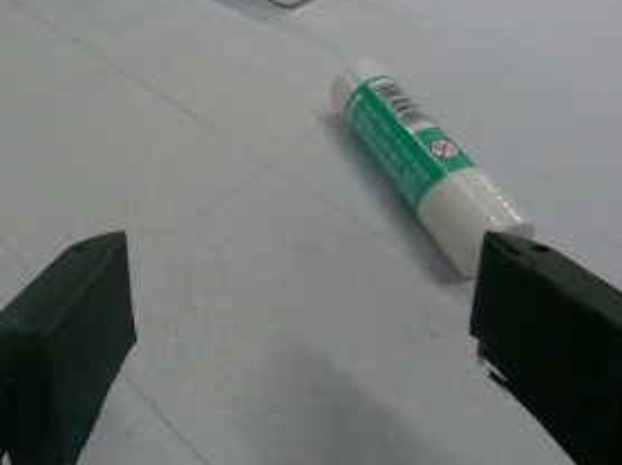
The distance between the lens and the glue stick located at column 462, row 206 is 0.150 meters.
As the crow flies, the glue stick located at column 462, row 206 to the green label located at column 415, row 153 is 0.026 meters.
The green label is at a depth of 0.166 meters.
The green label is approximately 0.022 meters in width.
